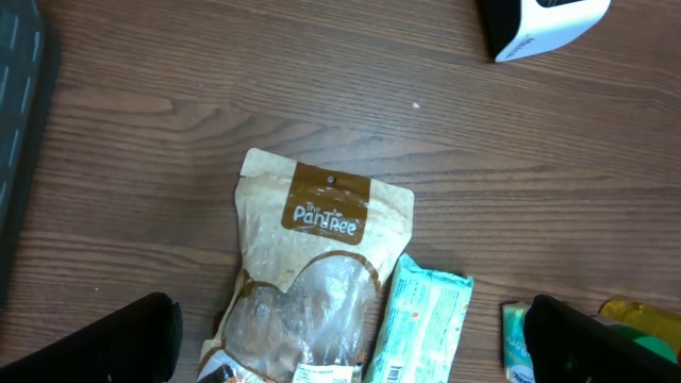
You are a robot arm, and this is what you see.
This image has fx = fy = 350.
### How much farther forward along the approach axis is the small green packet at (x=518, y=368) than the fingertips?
About 5.8 in, forward only.

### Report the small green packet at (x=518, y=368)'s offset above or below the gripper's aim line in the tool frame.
Shift 8.7 in down.

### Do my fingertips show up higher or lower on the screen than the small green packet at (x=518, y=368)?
In the picture, the fingertips appear higher than the small green packet at (x=518, y=368).

